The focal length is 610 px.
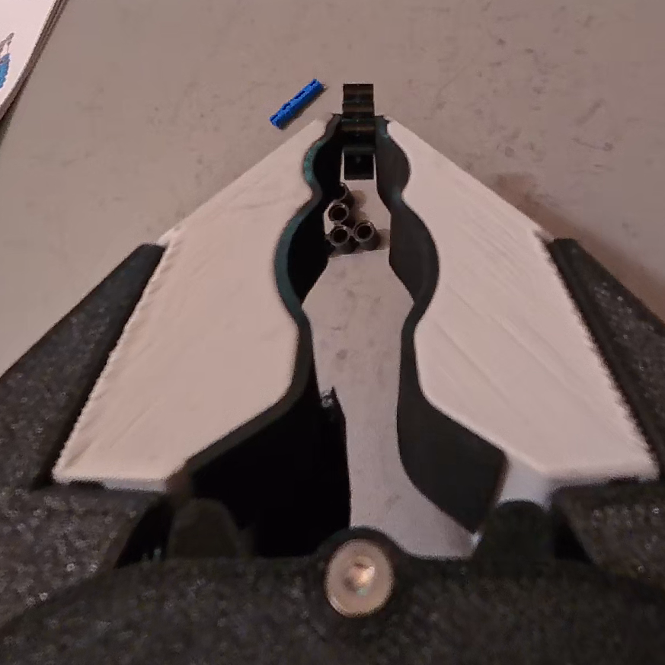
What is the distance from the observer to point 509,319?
0.082 m

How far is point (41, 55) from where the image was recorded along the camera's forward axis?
273mm

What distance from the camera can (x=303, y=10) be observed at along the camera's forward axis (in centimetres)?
23.5

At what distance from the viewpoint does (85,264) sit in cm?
23.2
